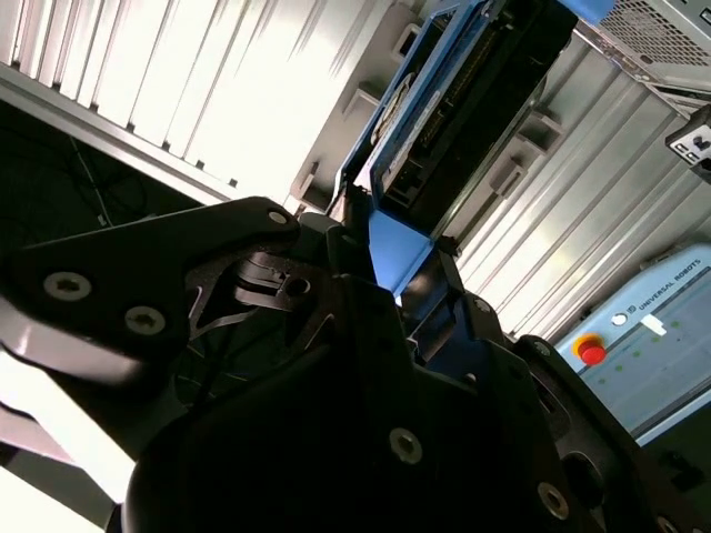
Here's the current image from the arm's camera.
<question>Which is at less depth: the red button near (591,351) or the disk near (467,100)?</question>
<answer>The nearer one is the disk.</answer>
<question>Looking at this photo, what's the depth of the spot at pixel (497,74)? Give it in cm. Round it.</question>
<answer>Estimated at 13 centimeters.</answer>
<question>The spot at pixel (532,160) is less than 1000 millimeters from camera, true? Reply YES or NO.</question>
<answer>YES</answer>
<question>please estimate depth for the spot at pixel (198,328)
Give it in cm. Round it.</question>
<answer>It's 10 centimeters away.</answer>
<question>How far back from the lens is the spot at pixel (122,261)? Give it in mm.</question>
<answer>Around 76 millimeters.</answer>
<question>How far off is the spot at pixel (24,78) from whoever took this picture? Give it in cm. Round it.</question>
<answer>It's about 44 centimeters away.</answer>
